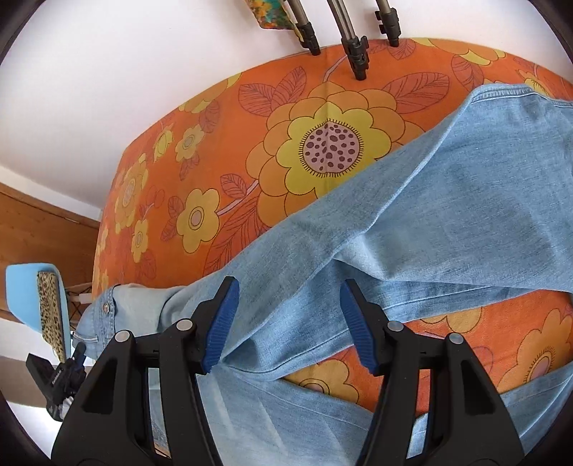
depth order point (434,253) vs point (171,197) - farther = point (171,197)
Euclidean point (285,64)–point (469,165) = 10 inches
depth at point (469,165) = 5 inches
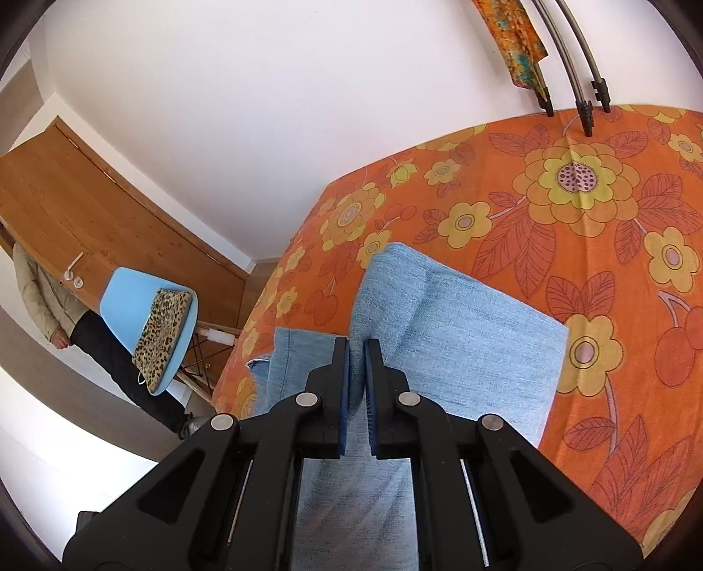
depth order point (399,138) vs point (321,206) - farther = point (321,206)
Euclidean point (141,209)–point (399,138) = 63 inches
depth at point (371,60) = 14 inches
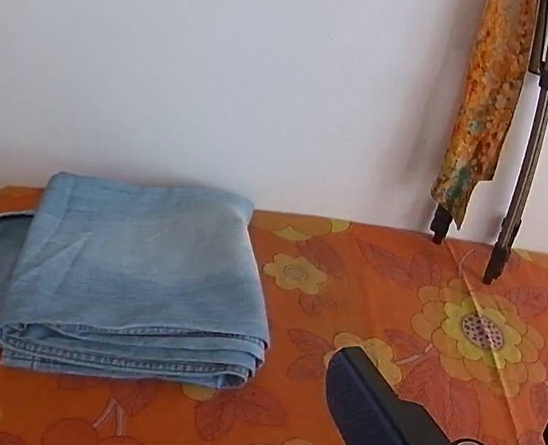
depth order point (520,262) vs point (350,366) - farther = point (520,262)
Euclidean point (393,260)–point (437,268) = 2 inches
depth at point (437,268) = 23 inches
